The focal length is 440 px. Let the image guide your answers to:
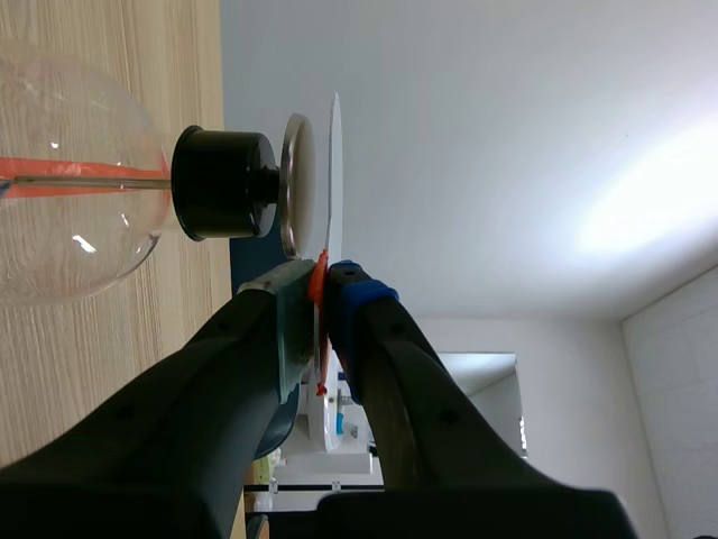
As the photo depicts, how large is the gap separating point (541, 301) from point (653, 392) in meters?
0.787

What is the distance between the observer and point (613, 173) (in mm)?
1478

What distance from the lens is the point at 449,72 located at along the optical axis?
44.86 inches

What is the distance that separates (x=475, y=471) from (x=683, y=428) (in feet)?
9.068

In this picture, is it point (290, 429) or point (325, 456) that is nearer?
point (290, 429)

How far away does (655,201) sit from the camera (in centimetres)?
160.9

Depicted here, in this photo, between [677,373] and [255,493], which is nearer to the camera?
[255,493]

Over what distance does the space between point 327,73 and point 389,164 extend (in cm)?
41.5

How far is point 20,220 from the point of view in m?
0.123

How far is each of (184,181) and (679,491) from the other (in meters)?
2.882

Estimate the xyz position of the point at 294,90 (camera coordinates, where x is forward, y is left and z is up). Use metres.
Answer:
(1.213, 0.198, 0.489)

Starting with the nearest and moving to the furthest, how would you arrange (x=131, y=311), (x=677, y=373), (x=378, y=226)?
(x=131, y=311), (x=378, y=226), (x=677, y=373)

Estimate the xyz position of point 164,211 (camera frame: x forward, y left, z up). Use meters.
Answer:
(0.144, 0.066, 0.018)

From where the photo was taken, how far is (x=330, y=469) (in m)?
2.311

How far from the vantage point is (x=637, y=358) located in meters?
2.553

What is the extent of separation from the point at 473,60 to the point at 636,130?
58.6 cm

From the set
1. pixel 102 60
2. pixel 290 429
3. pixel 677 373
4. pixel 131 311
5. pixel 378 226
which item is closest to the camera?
pixel 102 60

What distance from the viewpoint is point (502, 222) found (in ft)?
5.853

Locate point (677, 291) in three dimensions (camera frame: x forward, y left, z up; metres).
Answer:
(2.261, -1.623, -0.129)

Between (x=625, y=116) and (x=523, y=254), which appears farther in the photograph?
(x=523, y=254)

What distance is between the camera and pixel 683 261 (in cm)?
198.8

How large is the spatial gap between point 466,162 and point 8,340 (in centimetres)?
141.0

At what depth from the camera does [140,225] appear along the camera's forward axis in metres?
0.144
